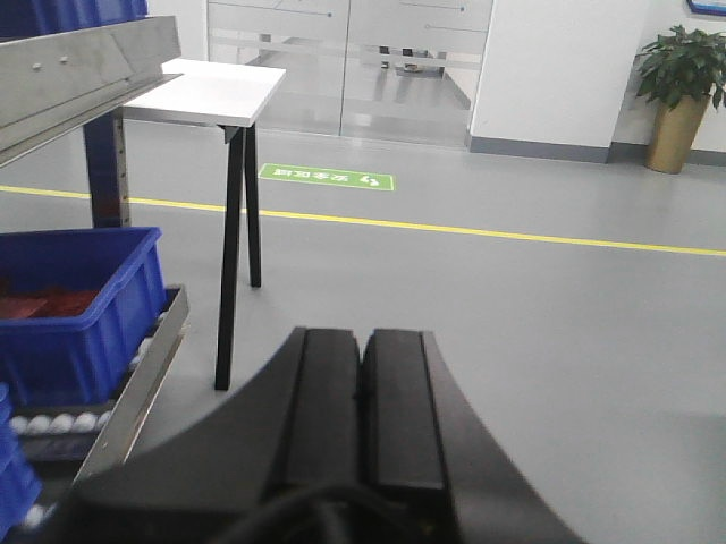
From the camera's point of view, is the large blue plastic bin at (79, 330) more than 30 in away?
yes

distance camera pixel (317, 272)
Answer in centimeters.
about 217.2 cm

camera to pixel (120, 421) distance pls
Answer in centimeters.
about 93.7 cm

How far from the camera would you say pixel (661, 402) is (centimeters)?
about 161.3 cm

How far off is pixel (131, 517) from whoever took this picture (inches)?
about 2.4 in

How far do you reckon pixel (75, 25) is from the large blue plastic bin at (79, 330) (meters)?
about 0.459 m

